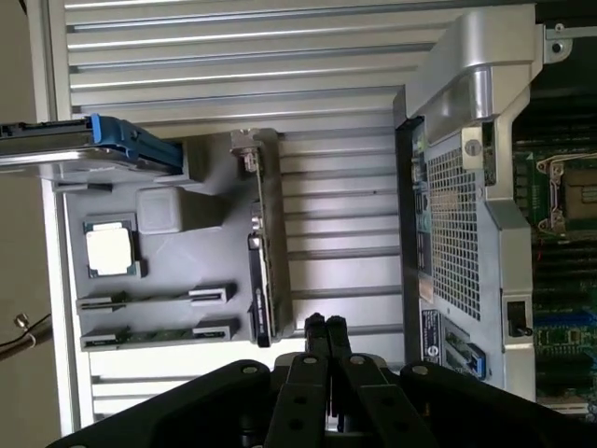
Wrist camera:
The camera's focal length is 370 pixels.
Input: What's farther from the viewpoint: the thin strip located at x=258, y=270 or point x=428, y=304?
Output: Point x=428, y=304.
Input: What's farther from the viewpoint: point x=269, y=222 or point x=356, y=346?
Output: Point x=356, y=346.
Input: Please estimate how far point x=356, y=346 lies from the thin strip located at x=258, y=270.
Output: 146 millimeters.
Input: How distant is point x=428, y=304 from point x=81, y=221?
Output: 350 millimeters.
Input: Need depth of point x=224, y=54 from the camera.
Output: 362 millimeters.
